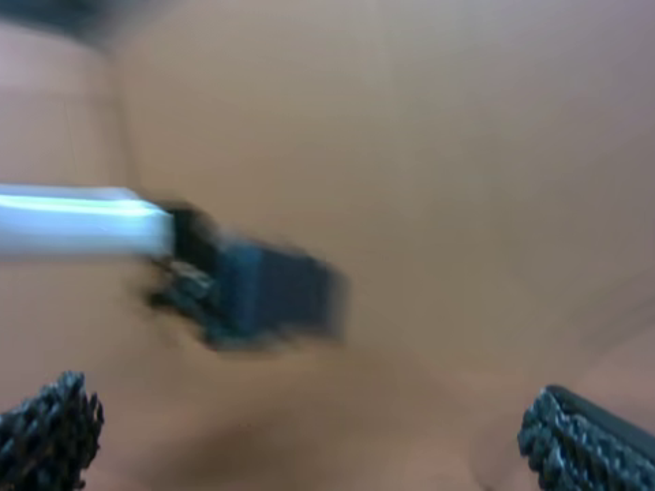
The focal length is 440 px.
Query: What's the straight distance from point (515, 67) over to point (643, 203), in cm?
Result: 22.5 cm
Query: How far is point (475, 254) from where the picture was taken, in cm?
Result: 64.0 cm
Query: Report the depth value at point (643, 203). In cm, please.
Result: 51.8 cm
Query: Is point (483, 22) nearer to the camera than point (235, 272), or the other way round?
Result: point (235, 272)
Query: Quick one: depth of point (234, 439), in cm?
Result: 60.8 cm
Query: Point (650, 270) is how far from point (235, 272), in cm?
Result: 48.4 cm
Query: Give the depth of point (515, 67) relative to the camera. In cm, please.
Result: 56.2 cm
